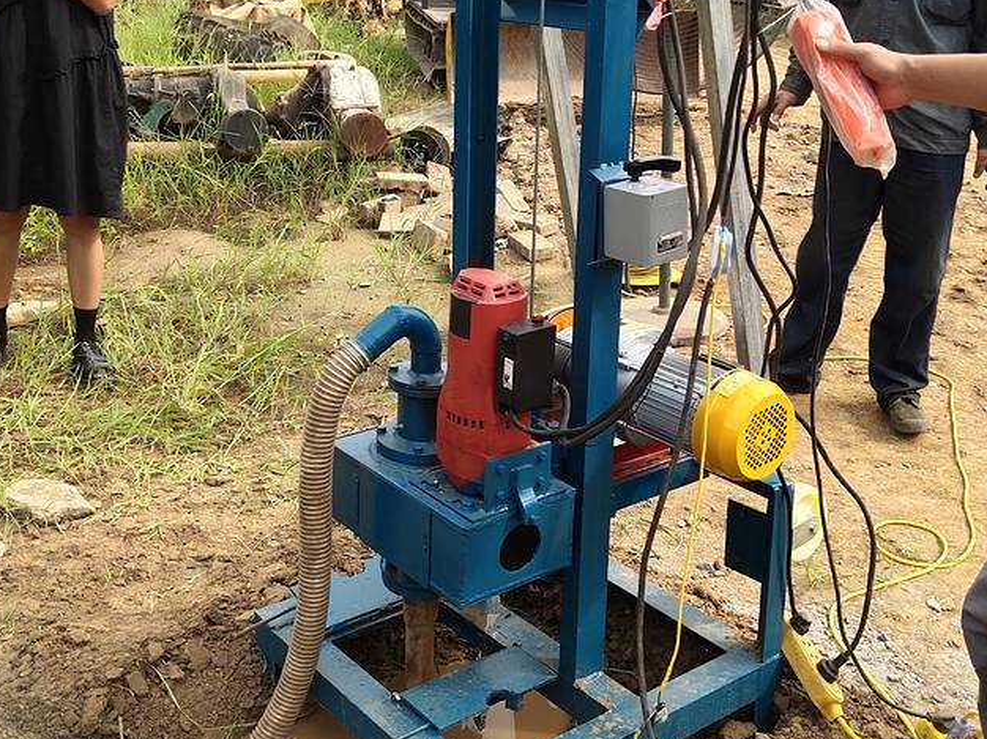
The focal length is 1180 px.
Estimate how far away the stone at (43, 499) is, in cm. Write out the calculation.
Endpoints: (2, 499), (96, 506)
Actual size: about 24.9 cm
Apparent size = sqrt((96 - 2)^2 + (506 - 499)^2) = 94 px
Depth = focal length * actual size / apparent size = 1180 * 24.9 / 94 = 312.6 cm
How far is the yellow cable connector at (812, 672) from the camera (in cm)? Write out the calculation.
Endpoints: (783, 630), (840, 717)
Actual size: about 21.3 cm
Apparent size = sqrt((840 - 783)^2 + (717 - 630)^2) = 104 px
Depth = focal length * actual size / apparent size = 1180 * 21.3 / 104 = 241.7 cm
